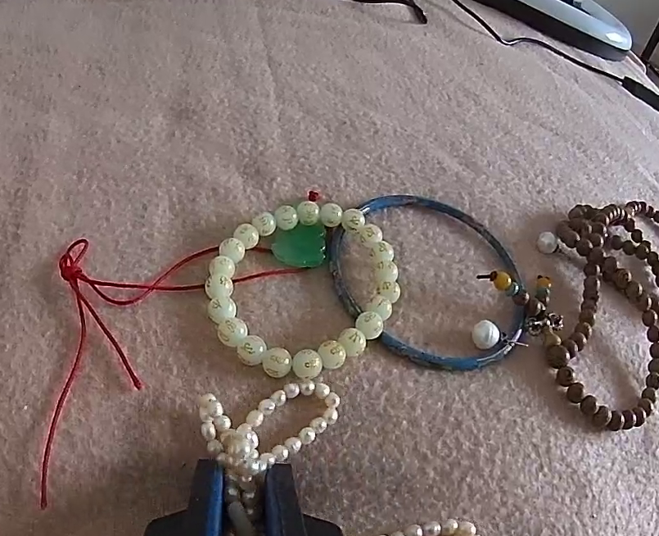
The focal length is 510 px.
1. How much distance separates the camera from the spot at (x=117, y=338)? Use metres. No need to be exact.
0.13
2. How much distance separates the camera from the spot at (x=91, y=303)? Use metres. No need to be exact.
0.13
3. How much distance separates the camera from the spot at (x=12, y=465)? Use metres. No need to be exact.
0.10
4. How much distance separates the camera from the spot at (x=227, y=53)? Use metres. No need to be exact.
0.24
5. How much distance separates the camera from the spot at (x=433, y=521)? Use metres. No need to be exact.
0.12
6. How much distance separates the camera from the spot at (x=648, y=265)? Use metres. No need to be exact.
0.20
